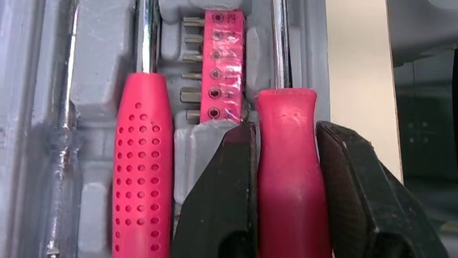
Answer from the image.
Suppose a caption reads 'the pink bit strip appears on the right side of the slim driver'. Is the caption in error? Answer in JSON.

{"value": "no"}

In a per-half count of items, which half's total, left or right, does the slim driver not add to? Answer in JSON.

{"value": "right"}

